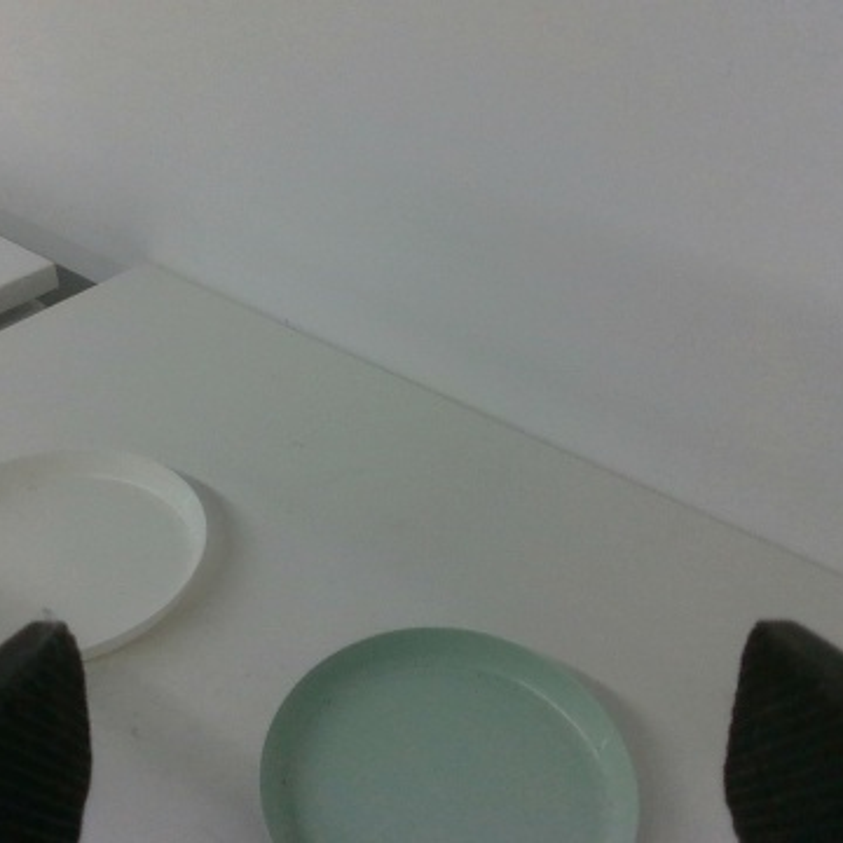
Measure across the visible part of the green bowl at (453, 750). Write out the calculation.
Physical span ≈ 18.4 cm
Opposite edges: (268, 735), (621, 735)
Span in the image = 621 - 268 = 353 px
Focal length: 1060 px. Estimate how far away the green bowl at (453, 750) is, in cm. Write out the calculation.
Depth = focal length · physical span / span in the image = 1060 · 18.4 / 353 = 55.3 cm
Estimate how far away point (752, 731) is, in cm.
11.3
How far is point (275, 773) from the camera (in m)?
0.53
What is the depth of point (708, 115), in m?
0.59
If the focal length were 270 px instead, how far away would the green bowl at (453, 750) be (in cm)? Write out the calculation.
Depth = focal length · physical span / span in the image = 270 · 18.4 / 353 = 14.1 cm
